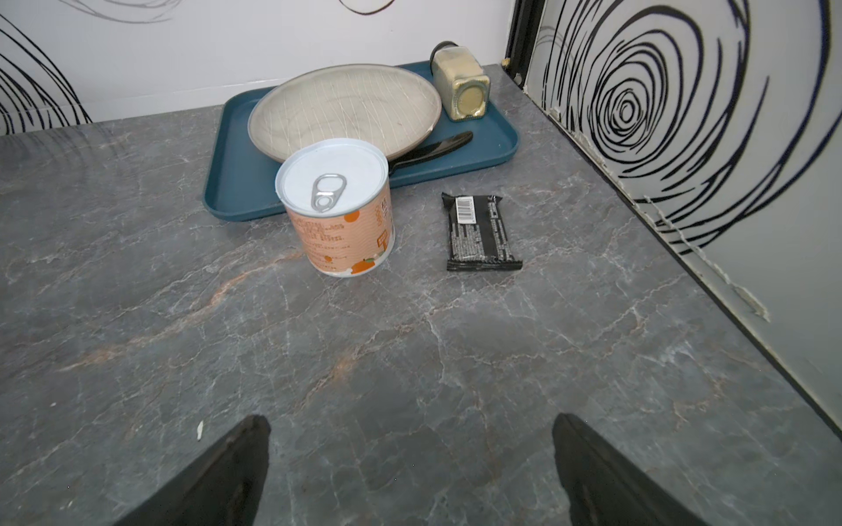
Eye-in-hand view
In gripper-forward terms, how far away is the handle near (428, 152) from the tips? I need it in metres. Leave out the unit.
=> 0.249
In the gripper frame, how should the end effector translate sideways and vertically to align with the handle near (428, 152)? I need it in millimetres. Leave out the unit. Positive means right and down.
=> [+13, -48]
